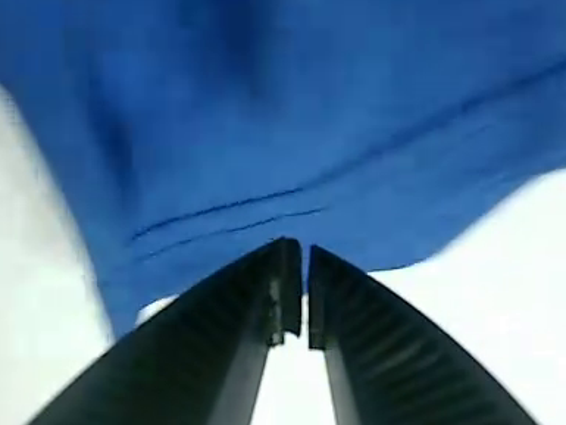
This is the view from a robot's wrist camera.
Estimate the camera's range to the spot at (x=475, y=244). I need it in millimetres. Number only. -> 200
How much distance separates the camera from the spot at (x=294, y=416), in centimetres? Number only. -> 22.5
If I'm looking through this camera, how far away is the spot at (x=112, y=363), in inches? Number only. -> 3.9
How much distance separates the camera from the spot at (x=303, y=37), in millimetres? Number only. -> 170
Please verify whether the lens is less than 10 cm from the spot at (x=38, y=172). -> No
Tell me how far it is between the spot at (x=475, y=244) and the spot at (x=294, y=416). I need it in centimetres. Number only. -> 8.3
